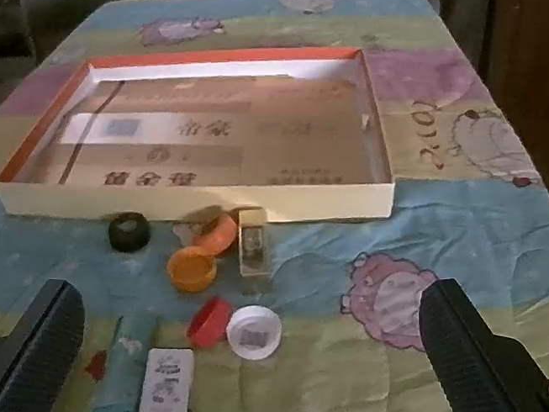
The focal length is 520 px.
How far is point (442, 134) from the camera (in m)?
0.444
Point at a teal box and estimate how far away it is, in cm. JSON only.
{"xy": [120, 377], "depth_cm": 25.3}
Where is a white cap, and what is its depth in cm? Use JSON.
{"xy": [255, 330], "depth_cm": 27.9}
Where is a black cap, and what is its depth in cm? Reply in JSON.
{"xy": [129, 232], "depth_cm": 34.9}
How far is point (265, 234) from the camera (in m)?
0.332
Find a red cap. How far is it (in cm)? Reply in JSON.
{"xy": [208, 320], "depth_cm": 26.7}
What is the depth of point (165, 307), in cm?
30.4
